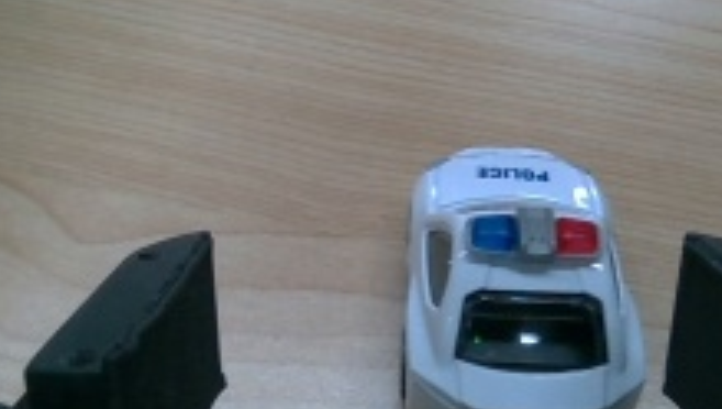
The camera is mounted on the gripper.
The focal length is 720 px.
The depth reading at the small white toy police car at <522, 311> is 11 cm.
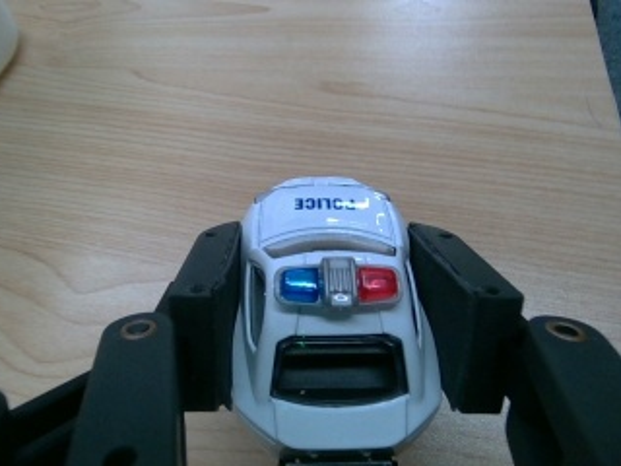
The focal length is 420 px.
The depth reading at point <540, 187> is 16 cm.
